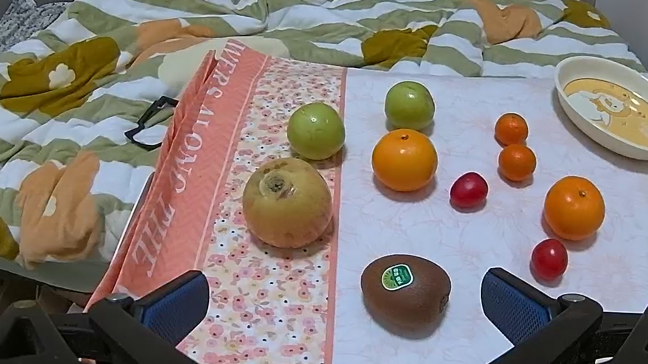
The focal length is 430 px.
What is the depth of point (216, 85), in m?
0.505
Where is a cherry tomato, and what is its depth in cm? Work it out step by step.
Location: (469, 189)
Endpoints: (454, 206), (482, 177)
Apparent size = √((482 - 454)² + (206 - 177)²) = 40 px
Physical size ≈ 3.6 cm
Depth = focal length · physical size / apparent size = 430 · 3.6 / 40 = 38.7 cm
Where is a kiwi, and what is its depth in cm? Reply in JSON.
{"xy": [406, 290], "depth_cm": 27.2}
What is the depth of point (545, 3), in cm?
111.2
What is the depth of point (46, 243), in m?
0.599
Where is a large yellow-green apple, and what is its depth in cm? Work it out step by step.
Location: (286, 195)
Endpoints: (287, 158), (287, 247)
Apparent size = 247 - 158 = 89 px
Physical size ≈ 6.9 cm
Depth = focal length · physical size / apparent size = 430 · 6.9 / 89 = 33.3 cm
